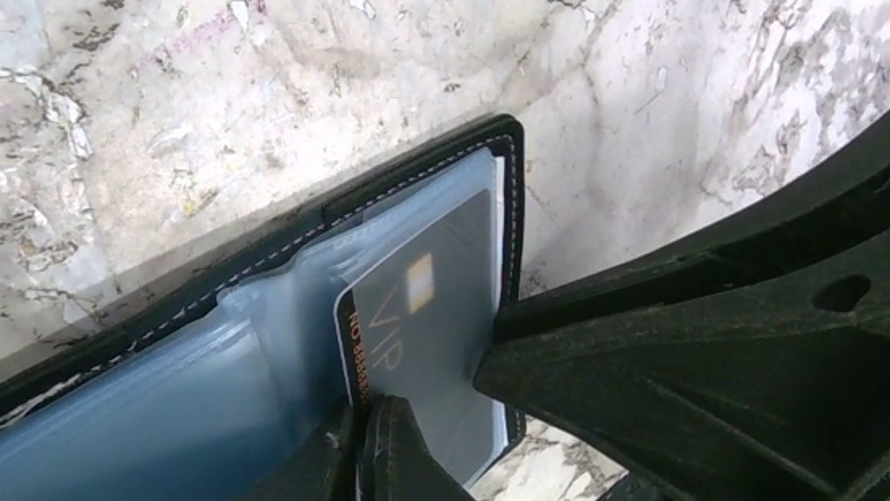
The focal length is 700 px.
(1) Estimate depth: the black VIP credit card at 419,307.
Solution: 15.3 centimeters.
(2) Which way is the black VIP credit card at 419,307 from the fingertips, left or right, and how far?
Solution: 1.2 centimeters right, roughly.
